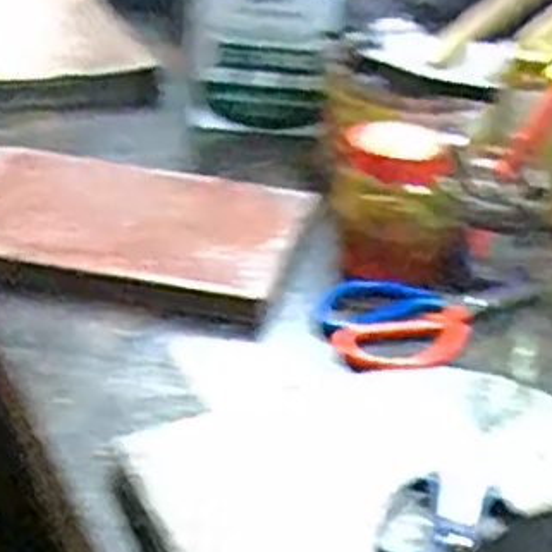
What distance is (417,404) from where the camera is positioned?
604mm

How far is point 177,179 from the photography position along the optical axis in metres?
0.832

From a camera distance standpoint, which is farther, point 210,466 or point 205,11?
point 205,11

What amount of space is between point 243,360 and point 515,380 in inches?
7.06

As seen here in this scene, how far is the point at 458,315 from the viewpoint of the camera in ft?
2.334

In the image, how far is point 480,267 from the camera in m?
0.779

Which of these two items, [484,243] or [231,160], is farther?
[231,160]

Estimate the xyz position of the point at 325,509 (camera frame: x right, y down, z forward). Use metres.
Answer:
(0.026, 0.124, 0.521)

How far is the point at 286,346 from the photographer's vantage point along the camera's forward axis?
2.249 ft

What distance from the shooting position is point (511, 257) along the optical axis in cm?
77.6

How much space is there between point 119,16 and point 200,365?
69.5cm

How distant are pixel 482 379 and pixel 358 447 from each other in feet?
0.334

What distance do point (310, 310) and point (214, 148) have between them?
338 millimetres

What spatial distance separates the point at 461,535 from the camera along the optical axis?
0.504 meters

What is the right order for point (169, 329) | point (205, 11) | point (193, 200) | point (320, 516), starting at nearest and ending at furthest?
point (320, 516), point (169, 329), point (193, 200), point (205, 11)

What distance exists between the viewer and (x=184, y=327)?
0.703m

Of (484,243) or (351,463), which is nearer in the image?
(351,463)

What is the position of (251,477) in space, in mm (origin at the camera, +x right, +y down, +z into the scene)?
(-13, 110, 543)

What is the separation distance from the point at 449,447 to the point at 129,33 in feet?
2.797

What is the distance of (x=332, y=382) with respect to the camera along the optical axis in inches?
25.26

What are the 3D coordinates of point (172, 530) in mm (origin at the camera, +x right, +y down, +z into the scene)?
(-53, 131, 509)

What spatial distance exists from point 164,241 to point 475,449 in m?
0.303

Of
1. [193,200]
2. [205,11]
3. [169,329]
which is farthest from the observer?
[205,11]
